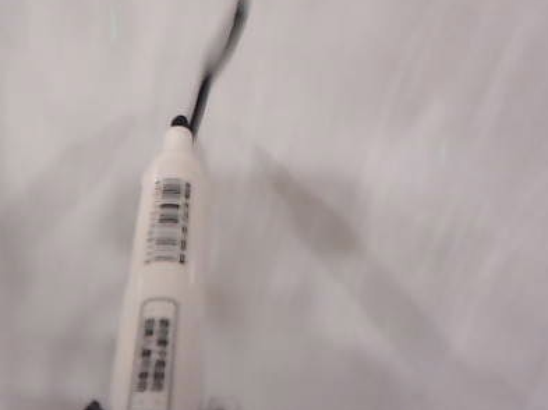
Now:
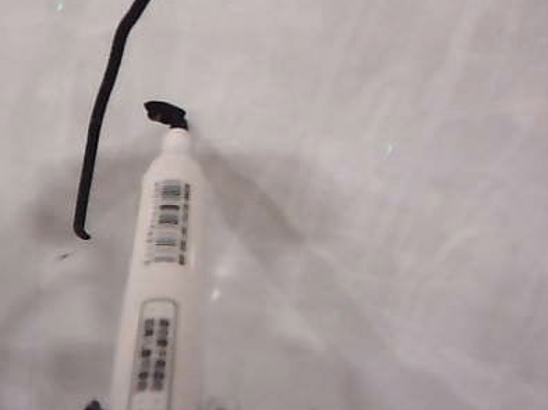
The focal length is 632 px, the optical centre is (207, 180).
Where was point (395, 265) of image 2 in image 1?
[443, 269]
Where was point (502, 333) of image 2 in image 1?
[545, 330]
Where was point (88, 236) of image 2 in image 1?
hidden
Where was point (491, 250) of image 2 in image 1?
[531, 254]
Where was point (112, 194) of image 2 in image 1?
hidden
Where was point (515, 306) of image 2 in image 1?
out of view
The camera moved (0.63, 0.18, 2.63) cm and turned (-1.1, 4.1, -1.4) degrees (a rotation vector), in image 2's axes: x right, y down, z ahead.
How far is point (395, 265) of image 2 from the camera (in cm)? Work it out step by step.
In image 1: (443, 269)
Lens distortion: small
Without the rotation = (443, 269) rotated by (1.1, -4.1, 1.4) degrees = (390, 260)
Shift in x = 390 - 395 = -5 px, too small to triangulate
Depth by eye: about 17.2 cm
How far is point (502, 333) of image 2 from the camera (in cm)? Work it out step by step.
In image 1: (545, 330)
Lens distortion: small
Without the rotation = (545, 330) rotated by (1.1, -4.1, 1.4) degrees = (484, 320)
Shift in x = 484 - 502 = -18 px
Pixels from centre = 484 - 207 = 277 px
Depth = (focal length * move right - pixels from centre * move ahead) / shift = (632 * 0.63 - 277 * 2.63) / (-18) = (398.16 - 728.51) / (-18) = -330.35 / (-18) = 18.4 cm
